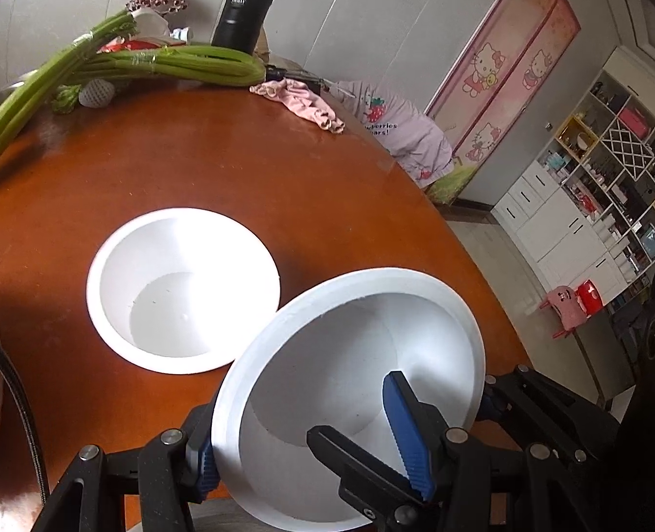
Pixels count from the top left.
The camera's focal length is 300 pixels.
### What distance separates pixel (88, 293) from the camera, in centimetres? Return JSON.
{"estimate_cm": 11.6}

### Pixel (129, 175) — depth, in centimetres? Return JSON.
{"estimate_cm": 25.1}

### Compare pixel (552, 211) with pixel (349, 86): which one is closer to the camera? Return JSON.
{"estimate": "pixel (349, 86)"}

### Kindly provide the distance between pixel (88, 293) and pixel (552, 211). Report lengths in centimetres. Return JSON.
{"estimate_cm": 311.3}

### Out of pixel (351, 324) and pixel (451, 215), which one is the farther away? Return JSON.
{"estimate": "pixel (451, 215)"}

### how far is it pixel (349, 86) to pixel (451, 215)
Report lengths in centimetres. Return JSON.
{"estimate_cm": 165.9}

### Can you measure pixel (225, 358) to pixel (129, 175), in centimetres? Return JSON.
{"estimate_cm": 24.5}

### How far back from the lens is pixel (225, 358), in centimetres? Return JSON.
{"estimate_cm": 12.7}

